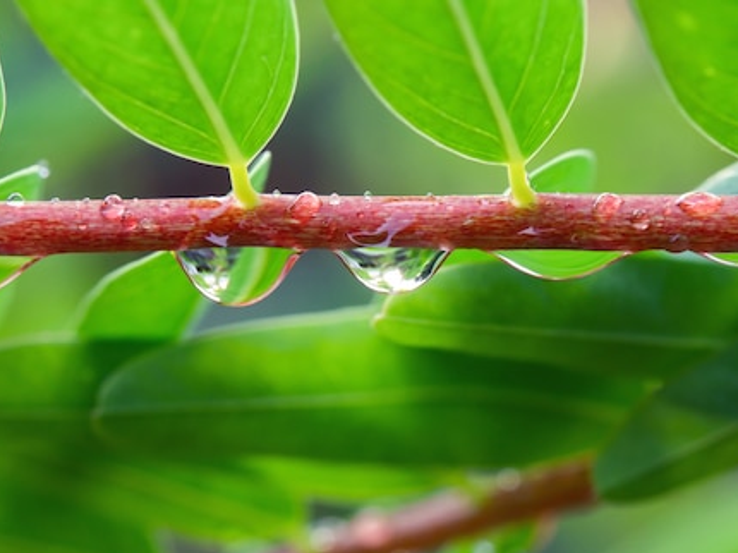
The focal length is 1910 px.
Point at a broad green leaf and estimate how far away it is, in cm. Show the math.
Pixel: (354, 397)
Opposite edges: (107, 387), (627, 407)
Size in the image = sqrt((627 - 107)^2 + (407 - 387)^2) = 520 px
Real size ≈ 2.1 cm
Depth = focal length * real size / size in the image = 1910 * 2.1 / 520 = 7.7 cm
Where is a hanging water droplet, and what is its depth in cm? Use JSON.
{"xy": [558, 261], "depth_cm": 6.7}
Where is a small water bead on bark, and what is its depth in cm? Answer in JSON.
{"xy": [235, 272], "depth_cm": 6.7}
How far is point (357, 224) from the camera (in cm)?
6.4
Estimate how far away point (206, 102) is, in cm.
6.7
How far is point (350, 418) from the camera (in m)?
0.08
